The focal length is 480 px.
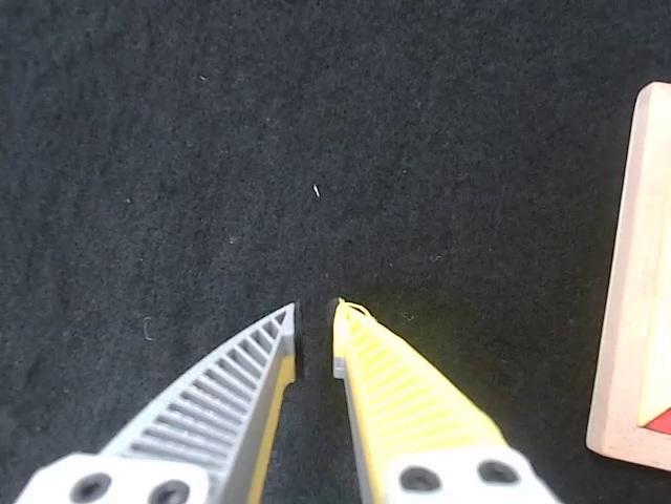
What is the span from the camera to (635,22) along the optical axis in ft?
0.548

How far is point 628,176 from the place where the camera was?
0.159m

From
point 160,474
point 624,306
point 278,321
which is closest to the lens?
point 160,474

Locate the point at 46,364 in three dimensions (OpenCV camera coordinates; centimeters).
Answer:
(-9.0, 3.9, 15.6)

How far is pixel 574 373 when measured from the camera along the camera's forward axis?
15.5 cm

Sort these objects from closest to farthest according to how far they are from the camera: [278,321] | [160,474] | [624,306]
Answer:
[160,474]
[278,321]
[624,306]

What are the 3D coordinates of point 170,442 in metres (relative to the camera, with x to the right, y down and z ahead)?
(-0.027, 0.034, 0.084)

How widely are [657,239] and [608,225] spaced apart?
15mm

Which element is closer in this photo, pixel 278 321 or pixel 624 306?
pixel 278 321

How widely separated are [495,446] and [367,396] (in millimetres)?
27

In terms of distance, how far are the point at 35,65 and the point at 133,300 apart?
3.55 inches

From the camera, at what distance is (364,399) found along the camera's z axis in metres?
0.100

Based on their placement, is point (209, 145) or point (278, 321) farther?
point (209, 145)

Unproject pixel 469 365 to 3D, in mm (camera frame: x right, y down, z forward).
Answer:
(47, 39, 155)

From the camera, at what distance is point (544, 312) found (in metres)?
0.157

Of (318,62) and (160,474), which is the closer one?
(160,474)

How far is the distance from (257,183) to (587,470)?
0.465ft

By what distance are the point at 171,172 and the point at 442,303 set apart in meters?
0.101

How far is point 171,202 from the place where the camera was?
0.162 m

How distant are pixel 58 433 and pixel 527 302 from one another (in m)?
0.158

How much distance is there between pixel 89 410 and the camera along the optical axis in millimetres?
154

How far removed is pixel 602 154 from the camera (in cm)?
16.3

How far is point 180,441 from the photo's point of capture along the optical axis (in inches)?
3.29
